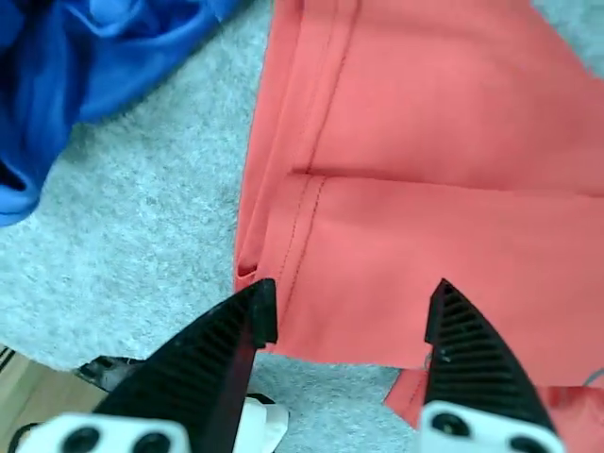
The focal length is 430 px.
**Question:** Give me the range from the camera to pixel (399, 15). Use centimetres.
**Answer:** I'd estimate 13.8 centimetres.

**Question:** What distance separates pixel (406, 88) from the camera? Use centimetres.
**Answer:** It's 15.4 centimetres away.

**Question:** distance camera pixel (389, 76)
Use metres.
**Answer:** Approximately 0.152 metres.

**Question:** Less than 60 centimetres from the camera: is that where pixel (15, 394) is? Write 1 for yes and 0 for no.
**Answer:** 1

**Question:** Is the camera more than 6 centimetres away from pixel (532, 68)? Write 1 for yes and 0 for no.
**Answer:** 1

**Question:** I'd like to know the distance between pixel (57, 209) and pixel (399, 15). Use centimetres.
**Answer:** Approximately 16.9 centimetres.

